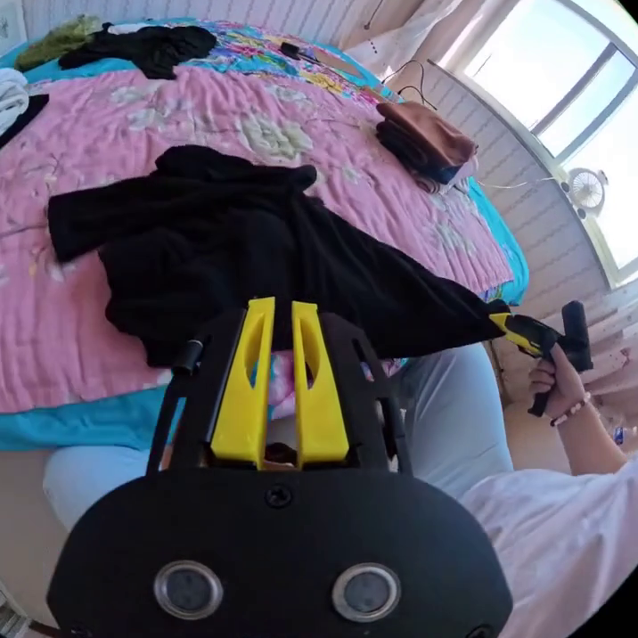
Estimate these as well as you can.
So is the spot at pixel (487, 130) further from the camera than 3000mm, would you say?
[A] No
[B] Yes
A
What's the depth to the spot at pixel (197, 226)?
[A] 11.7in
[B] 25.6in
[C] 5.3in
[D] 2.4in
A
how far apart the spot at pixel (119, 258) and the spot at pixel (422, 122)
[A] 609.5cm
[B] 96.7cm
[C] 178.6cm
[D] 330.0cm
B
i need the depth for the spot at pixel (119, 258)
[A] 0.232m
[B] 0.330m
A
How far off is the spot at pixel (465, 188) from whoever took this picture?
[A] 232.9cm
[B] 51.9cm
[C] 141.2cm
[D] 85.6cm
D
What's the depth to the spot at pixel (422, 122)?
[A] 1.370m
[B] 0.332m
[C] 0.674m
C
